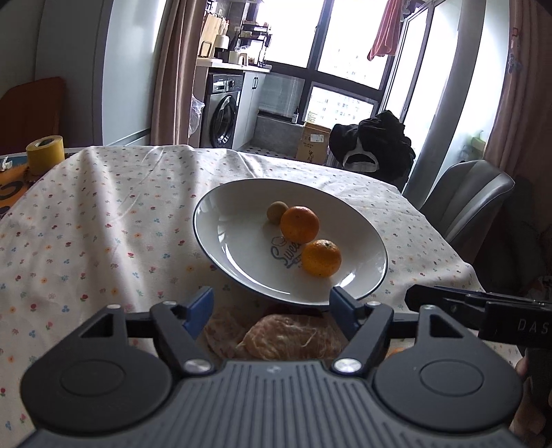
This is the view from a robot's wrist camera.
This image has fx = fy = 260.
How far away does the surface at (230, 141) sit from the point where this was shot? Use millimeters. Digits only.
2069
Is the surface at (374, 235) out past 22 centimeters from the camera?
Yes.
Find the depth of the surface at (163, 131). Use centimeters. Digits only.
109.1
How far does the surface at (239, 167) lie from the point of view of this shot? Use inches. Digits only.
17.5
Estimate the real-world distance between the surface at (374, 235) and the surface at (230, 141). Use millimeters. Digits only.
1997
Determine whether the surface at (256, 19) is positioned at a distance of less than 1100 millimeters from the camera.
No.
